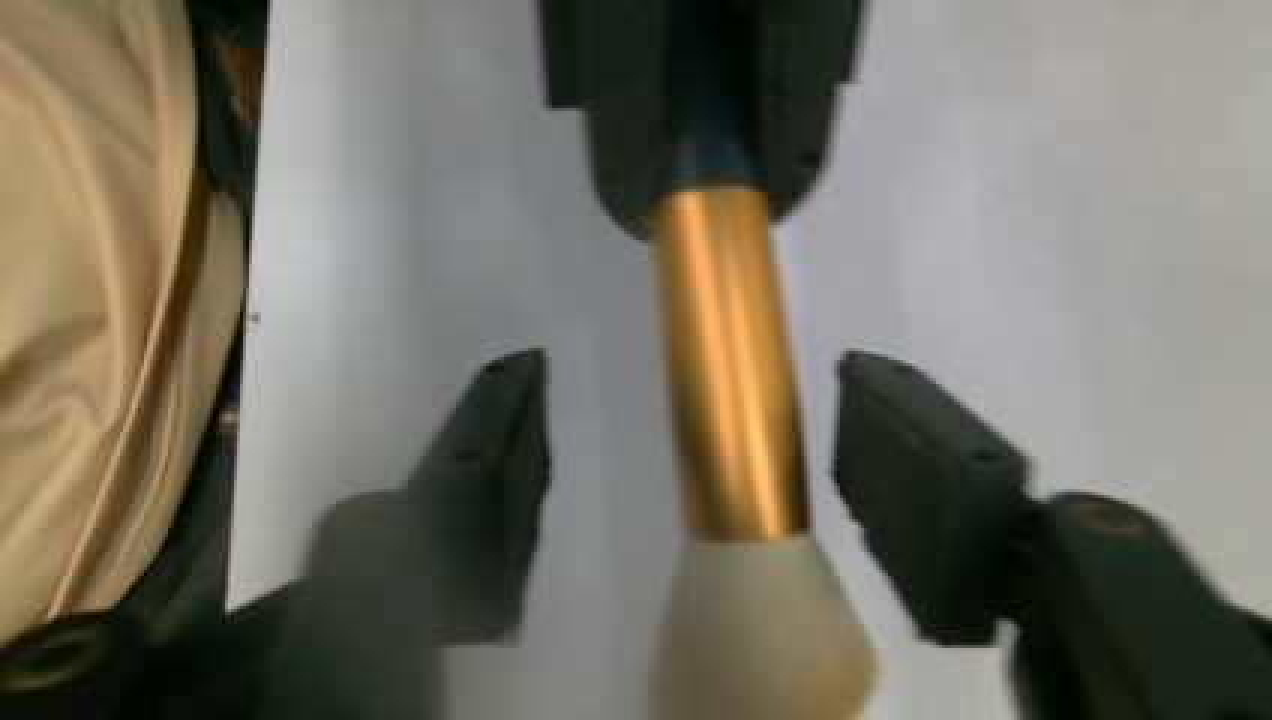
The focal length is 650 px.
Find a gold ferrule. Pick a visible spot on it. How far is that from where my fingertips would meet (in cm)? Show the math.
Where the fingertips would meet: at (686, 396), depth ≈ 11.2 cm
Gold ferrule: at (736, 406), depth ≈ 8.5 cm
Ahead = object depth - fingertip depth = 8.5 - 11.2 = -2.7 cm
Right of the fingertips ≈ 0.4 cm
Down from the fingertips ≈ 0.0 cm
Straight-line distance = √(ahead² + right² + down²) = √((-2.7)² + 0.4² + 0.0²) = 2.7 cm
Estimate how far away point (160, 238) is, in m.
0.23
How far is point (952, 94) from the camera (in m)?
0.15
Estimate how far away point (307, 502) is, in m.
0.15
